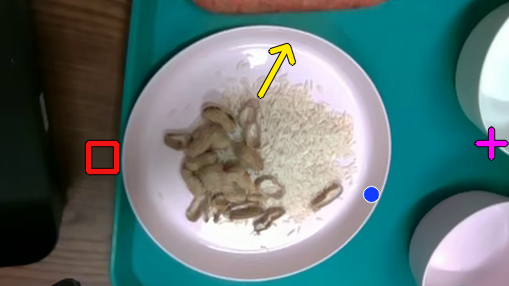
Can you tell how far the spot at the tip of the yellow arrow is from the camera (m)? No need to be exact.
About 0.27 meters.
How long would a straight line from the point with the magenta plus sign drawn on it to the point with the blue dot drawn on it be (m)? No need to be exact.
About 0.11 meters.
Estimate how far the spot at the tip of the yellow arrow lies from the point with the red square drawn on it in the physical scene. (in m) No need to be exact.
About 0.15 meters.
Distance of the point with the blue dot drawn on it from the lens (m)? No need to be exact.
About 0.31 meters.
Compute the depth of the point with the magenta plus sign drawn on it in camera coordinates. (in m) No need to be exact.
About 0.33 meters.
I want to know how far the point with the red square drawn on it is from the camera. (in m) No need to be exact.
About 0.29 meters.
